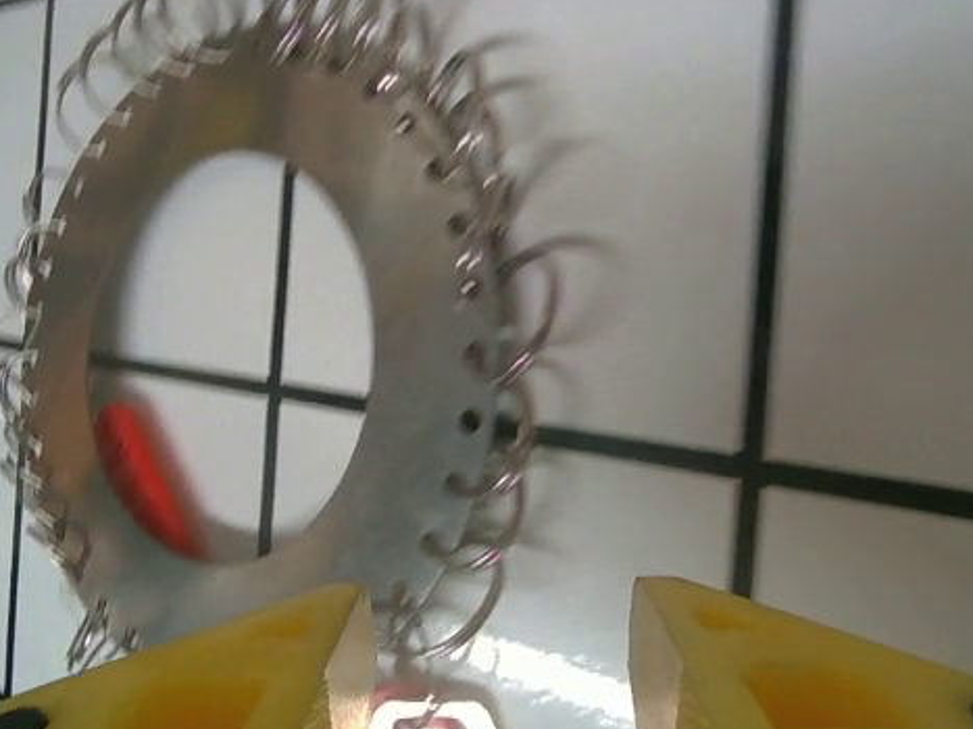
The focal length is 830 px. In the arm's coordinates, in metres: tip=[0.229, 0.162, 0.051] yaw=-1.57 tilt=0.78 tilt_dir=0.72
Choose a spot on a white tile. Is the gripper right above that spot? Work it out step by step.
White tile: pixel (967, 280)
Going straight down, the gripper lands at: (647, 557)
Gap right in the image ≈ 0.046 m
Gap up in the image ≈ 0.039 m
Image right, in the arm's axes = (cos(yaw), sin(yaw)) = (cos(-1.57), sin(-1.57)) = (0.001, -1.000)
Image up, in the arm's axes = (-sin(yaw), cos(yaw)) = (1.000, 0.001)
Move = gap right × image right + gap up × image up = 0.046 × (0.001, -1.000) + 0.039 × (1.000, 0.001) = (0.039, -0.046) m
Target = tip + move = (0.229, 0.162) + (0.039, -0.046) = (0.268, 0.116) m
Length of the move = √(0.039² + (-0.046)²) = 0.060 m
Lined up (within 0.02 m)? 0.060 ≥ 0.02, so no
